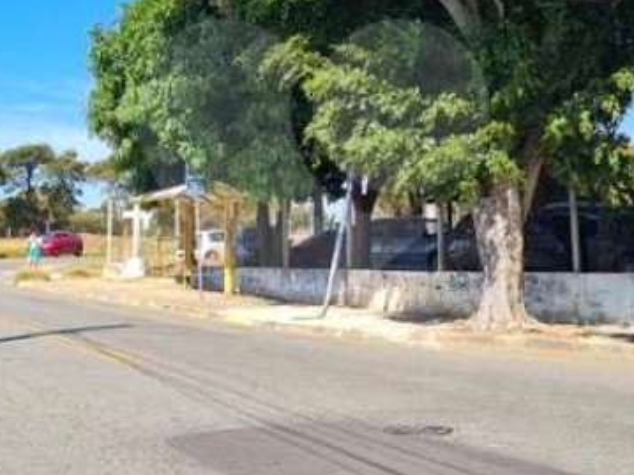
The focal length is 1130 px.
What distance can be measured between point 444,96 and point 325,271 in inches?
393

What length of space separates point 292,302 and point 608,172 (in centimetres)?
1135

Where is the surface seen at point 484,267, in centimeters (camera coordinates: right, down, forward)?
(272, 48, 1846)

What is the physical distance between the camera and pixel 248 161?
79.3ft

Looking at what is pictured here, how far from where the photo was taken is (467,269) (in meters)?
24.5

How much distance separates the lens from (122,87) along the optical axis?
114ft

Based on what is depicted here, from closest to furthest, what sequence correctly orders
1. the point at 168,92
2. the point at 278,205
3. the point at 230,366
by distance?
1. the point at 230,366
2. the point at 168,92
3. the point at 278,205

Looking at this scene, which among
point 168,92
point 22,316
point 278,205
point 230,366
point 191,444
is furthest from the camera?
point 278,205

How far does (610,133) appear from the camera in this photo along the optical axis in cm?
1619

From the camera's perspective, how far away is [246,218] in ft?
159

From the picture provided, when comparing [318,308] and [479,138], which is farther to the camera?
[318,308]

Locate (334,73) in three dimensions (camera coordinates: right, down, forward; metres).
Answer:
(0.27, -2.54, 17.42)

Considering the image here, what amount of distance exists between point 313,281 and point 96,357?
1249 cm

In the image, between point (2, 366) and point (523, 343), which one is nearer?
point (2, 366)

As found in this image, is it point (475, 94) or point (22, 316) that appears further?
point (22, 316)

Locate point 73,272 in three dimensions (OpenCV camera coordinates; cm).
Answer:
(-880, 127, 4110)

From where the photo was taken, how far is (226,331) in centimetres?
1929

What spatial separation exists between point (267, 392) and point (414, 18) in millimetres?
9257

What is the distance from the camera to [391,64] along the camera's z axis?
58.0 feet

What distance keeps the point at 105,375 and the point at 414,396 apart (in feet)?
11.9

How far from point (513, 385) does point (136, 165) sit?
83.9 feet

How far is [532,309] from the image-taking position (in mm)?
19620

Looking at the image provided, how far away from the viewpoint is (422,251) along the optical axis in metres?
28.8
